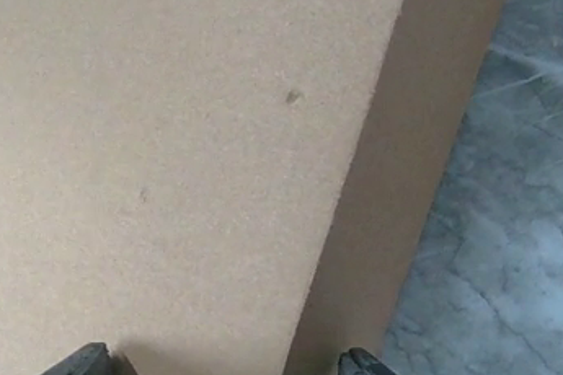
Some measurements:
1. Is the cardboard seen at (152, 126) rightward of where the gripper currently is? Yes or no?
No
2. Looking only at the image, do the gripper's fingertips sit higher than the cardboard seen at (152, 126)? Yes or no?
No.
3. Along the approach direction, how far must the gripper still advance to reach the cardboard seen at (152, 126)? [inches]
That'd be 1.3 in.
